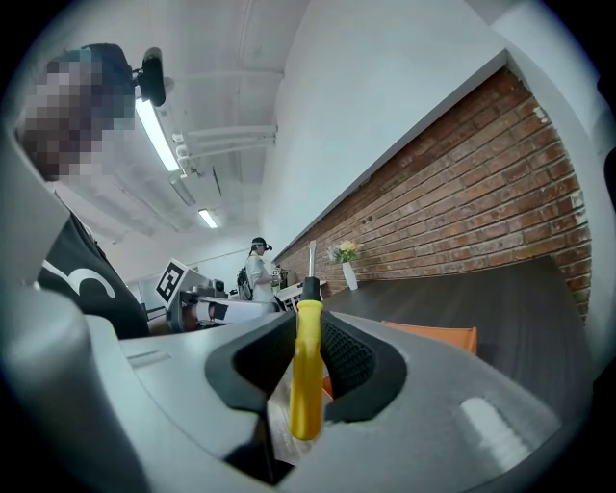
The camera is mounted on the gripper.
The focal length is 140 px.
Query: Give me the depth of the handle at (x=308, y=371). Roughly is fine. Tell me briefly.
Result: I'd say 0.09 metres.
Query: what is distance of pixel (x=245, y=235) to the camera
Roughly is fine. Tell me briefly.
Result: Depth: 4.86 metres.
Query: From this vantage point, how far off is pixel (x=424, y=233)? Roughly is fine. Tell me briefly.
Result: Roughly 0.64 metres.
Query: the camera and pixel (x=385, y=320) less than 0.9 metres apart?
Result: yep
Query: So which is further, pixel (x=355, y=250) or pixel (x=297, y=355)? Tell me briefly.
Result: Pixel (x=355, y=250) is deeper.
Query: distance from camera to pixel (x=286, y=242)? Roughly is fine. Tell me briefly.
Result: It's 2.51 metres away.
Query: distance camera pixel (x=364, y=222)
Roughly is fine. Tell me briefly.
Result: Close to 1.01 metres.
